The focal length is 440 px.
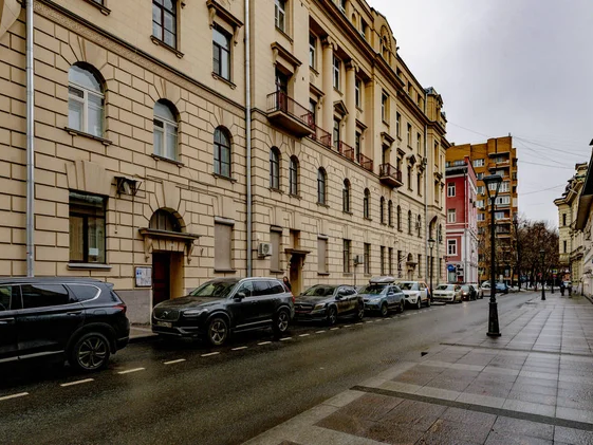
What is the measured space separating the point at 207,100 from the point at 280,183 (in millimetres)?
5838

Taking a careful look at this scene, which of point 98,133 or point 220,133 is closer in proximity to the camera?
point 98,133

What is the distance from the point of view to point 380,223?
112 ft

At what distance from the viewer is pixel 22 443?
15.8ft

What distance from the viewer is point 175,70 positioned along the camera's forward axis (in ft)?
55.0

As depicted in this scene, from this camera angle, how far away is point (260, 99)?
2104 centimetres

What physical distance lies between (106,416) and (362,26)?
33.4 meters

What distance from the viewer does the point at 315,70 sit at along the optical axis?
26.5 metres

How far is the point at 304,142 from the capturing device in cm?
2459

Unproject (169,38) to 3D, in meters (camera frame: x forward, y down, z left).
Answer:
(17.01, -7.11, 4.90)

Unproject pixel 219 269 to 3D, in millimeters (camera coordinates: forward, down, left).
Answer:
(18176, 1920, 3184)

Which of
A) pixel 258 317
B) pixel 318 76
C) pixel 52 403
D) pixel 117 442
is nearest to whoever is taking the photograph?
pixel 117 442

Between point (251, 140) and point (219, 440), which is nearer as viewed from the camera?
point (219, 440)

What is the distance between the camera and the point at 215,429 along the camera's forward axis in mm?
5205

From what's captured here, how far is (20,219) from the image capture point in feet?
38.7

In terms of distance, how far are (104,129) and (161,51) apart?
4.03m

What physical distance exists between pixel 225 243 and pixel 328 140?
37.1 feet

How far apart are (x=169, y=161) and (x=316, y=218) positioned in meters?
11.0

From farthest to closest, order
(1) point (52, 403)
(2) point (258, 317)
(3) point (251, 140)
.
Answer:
(3) point (251, 140), (2) point (258, 317), (1) point (52, 403)

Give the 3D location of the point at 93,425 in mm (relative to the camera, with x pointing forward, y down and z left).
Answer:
(5371, 2472, 2471)

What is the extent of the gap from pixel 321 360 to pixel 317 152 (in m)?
17.8

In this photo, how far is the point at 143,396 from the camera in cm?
661

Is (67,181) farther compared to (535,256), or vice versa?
(535,256)
